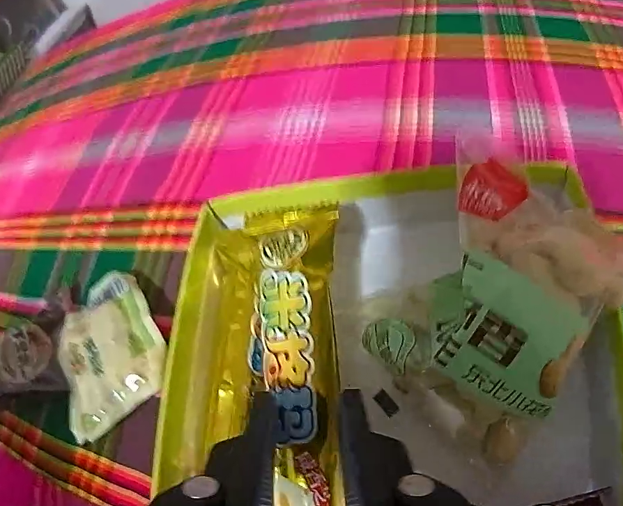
<question>In terms of depth, which comes first from the camera: pixel 77,159 or pixel 380,401?</question>
<answer>pixel 380,401</answer>
<question>What distance is pixel 551,245 from the camera at? [inches] Number only.</question>
<answer>4.0</answer>
<question>Which one is more distant from the lens: pixel 467,447 or pixel 269,203?</question>
<answer>pixel 269,203</answer>
<question>Has pixel 206,353 got more than 3 in of space between it and the camera?</question>
<answer>Yes.</answer>
<question>What's the range from the camera to pixel 558,184? [inches] Number only.</question>
<answer>5.7</answer>
